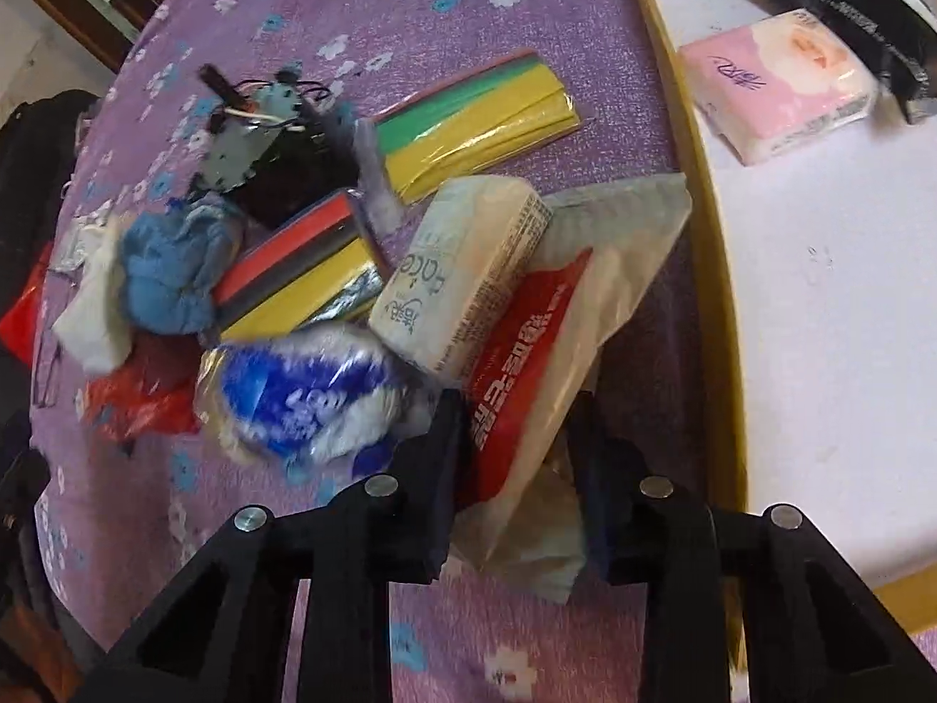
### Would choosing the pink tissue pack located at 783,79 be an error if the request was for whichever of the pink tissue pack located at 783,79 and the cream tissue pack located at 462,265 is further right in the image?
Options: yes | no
no

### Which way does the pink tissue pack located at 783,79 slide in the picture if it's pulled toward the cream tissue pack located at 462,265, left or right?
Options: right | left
left

